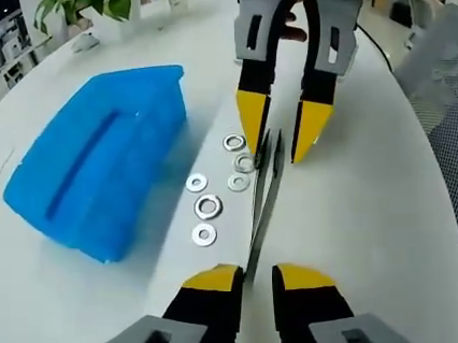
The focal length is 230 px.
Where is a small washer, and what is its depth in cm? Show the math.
Position in the image: (204, 215)
Edges: (195, 207), (222, 207)
Apparent size = 222 - 195 = 27 px
Physical size ≈ 1.9 cm
Distance = focal length × physical size / apparent size = 230 × 1.9 / 27 = 16.2 cm
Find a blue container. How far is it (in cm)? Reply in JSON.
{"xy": [81, 184], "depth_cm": 16.3}
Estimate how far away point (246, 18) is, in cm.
13.2
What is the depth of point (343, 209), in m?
0.148
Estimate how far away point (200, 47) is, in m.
0.343
